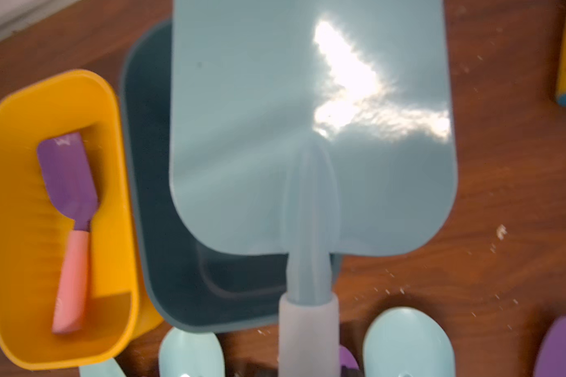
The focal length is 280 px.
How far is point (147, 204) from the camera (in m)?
0.247
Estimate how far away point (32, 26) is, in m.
0.370
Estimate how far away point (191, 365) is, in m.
0.273
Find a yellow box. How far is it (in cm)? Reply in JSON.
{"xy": [69, 103], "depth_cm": 29.1}
